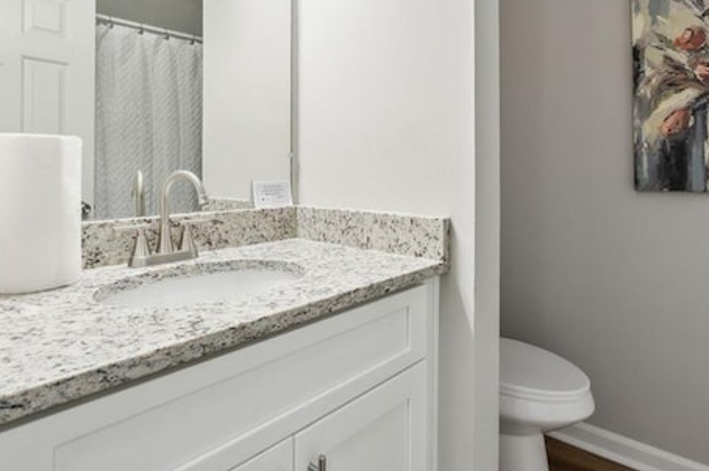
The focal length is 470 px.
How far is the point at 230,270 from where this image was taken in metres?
1.14

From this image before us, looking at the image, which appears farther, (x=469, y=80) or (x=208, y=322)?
(x=469, y=80)

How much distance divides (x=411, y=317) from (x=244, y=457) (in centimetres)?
45

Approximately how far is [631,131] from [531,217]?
0.50 meters

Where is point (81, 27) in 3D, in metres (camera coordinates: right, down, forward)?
(-0.62, -0.47, 1.07)

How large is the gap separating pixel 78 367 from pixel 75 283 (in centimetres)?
42

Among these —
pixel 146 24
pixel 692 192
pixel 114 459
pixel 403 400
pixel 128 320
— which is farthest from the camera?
pixel 692 192

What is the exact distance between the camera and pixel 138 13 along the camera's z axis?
1178 mm

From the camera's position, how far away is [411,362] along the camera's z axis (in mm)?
1031

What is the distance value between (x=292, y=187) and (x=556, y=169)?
3.53 ft

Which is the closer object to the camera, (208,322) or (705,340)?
(208,322)

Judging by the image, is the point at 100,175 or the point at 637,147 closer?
the point at 100,175

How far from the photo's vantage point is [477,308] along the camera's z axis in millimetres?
1115

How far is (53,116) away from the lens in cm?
103

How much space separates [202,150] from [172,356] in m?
0.82

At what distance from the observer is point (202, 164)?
1320 mm

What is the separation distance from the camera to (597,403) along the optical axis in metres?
1.83

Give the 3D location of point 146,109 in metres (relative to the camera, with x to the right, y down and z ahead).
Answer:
(-0.52, -0.32, 1.20)

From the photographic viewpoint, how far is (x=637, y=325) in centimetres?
170

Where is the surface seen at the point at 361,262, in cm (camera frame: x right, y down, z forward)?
(2, 6, 109)

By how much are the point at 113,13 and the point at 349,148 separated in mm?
661

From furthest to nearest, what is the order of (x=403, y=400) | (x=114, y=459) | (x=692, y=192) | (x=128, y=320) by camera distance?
(x=692, y=192)
(x=403, y=400)
(x=128, y=320)
(x=114, y=459)

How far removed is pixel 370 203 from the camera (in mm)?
1278
